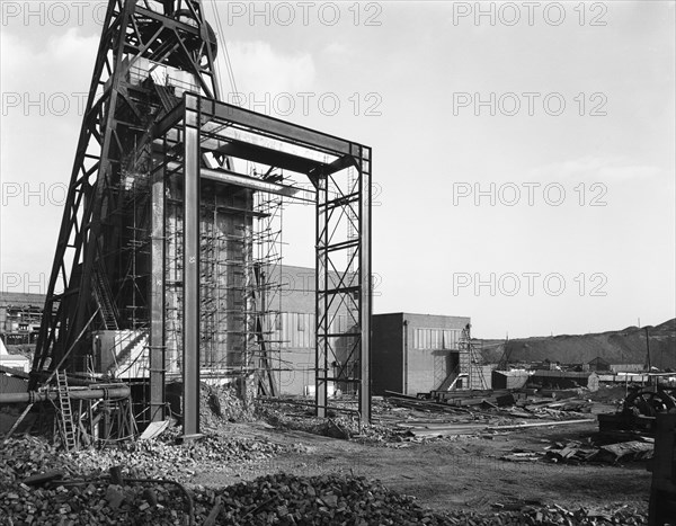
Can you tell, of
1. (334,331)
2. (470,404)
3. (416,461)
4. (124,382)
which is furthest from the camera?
(334,331)

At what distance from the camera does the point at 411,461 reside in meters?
16.7

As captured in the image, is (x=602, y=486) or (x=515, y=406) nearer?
(x=602, y=486)

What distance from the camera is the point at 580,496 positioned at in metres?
12.6

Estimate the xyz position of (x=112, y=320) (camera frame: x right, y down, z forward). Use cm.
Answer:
(-896, 228, 2330)

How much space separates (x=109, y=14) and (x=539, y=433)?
984 inches

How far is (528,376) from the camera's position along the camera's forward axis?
47094mm

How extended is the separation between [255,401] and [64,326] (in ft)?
28.8

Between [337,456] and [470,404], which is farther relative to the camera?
[470,404]

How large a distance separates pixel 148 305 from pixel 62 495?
13.1 meters

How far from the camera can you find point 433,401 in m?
32.4

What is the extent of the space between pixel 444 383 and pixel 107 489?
37.7 metres

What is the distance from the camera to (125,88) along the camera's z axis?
2384 centimetres

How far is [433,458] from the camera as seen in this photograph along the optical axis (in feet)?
55.9

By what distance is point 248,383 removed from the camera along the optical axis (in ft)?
86.3

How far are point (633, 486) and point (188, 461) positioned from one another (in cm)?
1120

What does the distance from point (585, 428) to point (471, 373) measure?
21.8 meters

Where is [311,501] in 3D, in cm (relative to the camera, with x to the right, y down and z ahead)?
(-44, 393, 966)

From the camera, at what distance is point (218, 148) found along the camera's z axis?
23844 millimetres

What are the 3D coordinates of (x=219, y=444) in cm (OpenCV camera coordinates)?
(-357, 544, 1762)

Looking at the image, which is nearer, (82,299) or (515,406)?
(82,299)

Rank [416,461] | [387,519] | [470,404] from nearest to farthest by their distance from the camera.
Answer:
[387,519] → [416,461] → [470,404]

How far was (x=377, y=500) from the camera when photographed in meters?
10.0
